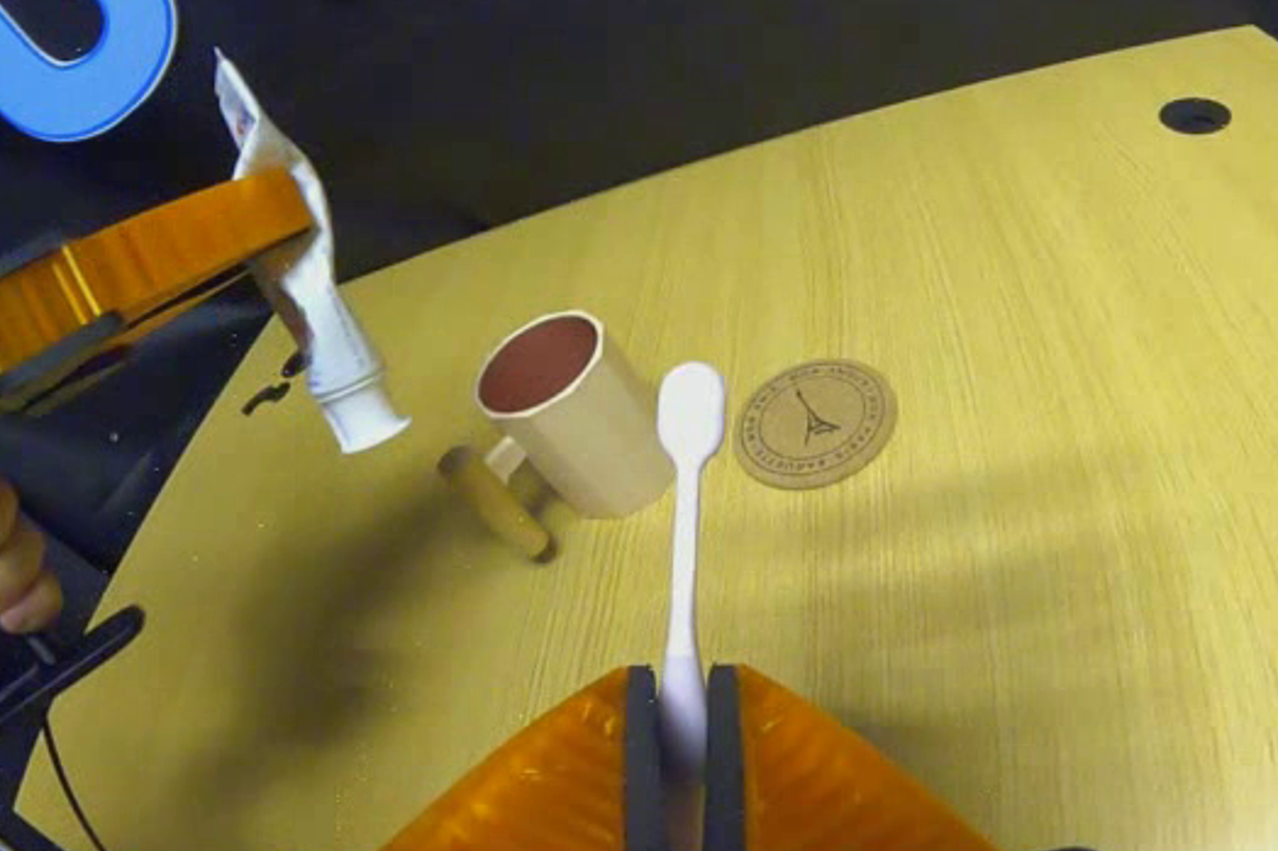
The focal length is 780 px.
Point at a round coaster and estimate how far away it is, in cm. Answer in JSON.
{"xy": [813, 420], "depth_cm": 40.3}
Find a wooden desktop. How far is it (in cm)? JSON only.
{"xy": [1162, 464], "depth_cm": 28.8}
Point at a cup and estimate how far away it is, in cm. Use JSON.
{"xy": [571, 410], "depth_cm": 35.8}
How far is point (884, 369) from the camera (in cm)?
41.4
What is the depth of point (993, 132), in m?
0.534
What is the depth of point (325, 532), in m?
0.515
